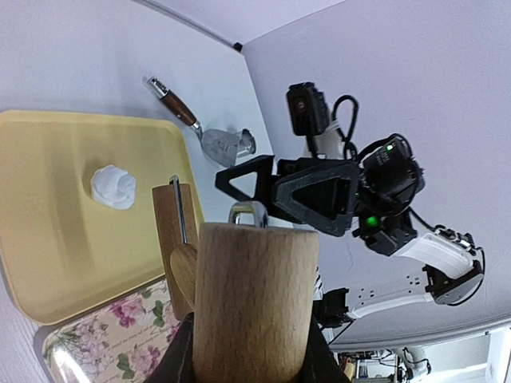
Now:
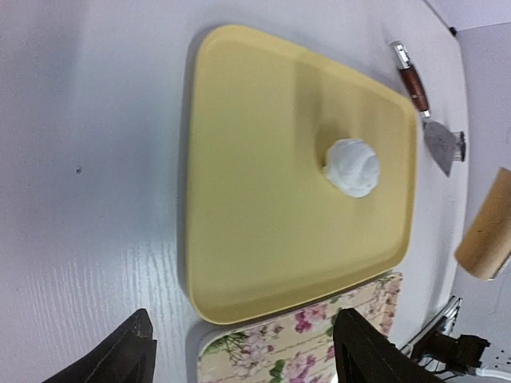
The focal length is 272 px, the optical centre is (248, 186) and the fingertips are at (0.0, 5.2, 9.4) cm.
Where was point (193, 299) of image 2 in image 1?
[22, 310]
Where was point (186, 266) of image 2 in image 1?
[10, 287]
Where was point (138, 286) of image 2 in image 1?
out of view
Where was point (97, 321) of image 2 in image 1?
out of view
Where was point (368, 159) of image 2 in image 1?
[121, 177]
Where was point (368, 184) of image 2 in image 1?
[127, 196]
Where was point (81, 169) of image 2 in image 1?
out of view
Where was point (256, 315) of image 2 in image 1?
[73, 314]
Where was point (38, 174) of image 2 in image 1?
out of view
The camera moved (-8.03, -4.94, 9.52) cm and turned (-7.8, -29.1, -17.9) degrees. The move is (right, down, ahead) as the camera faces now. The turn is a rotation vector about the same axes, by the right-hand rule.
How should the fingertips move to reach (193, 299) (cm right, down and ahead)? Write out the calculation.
In image 1: (22, 310)
Lens distortion: significant, but it mostly cancels in the depth
Corrected for the turn = (22, 310) rotated by (7.8, 29.1, 17.9) degrees = (185, 208)
Disparity in y = 208 - 299 = -91 px
Pixels from centre = 208 - 186 = 22 px
Depth = (focal length * move down - pixels from centre * move ahead) / disparity = (272 * (-4.94) - 22 * 9.52) / (-91) = (-1343.68 - 209.44) / (-91) = -1553.12 / (-91) = 17.1 cm
Right of the camera ≈ -3.7 cm
Down from the camera ≈ 7.6 cm
Offset = (right, down, depth) - fingertips = (-3.7, 7.6, 17.1) - (0.0, 5.2, 9.4) = (-3.7, 2.4, 7.7) cm
Would the fingertips close on that exact spot? no
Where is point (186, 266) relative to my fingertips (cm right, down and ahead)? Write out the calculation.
In image 1: (10, 287)
Lens distortion: significant, but it mostly cancels in the depth
Corrected for the turn = (10, 287) rotated by (7.8, 29.1, 17.9) degrees = (182, 189)
Disparity in y = 189 - 266 = -77 px
Pixels from centre = 189 - 186 = 3 px
Depth = (focal length * move down - pixels from centre * move ahead) / disparity = (272 * (-4.94) - 3 * 9.52) / (-77) = (-1343.68 - 28.56) / (-77) = -1372.24 / (-77) = 17.8 cm
Right of the camera ≈ -4.3 cm
Down from the camera ≈ 5.5 cm
Offset = (right, down, depth) - fingertips = (-4.3, 5.5, 17.8) - (0.0, 5.2, 9.4) = (-4.3, 0.3, 8.4) cm
Would the fingertips close on that exact spot? no
